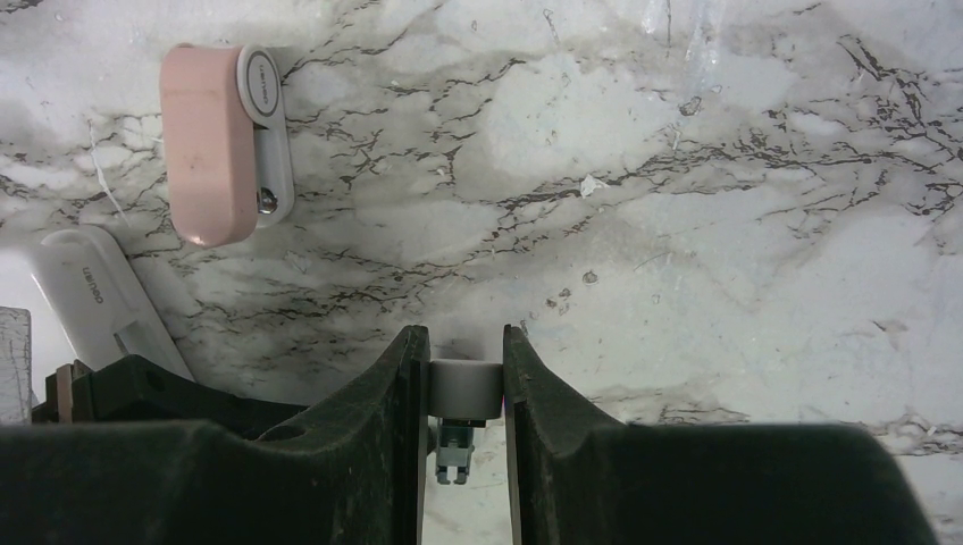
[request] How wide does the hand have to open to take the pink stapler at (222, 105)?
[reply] About 4.0cm.
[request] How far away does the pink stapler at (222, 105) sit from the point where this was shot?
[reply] About 15.0cm.
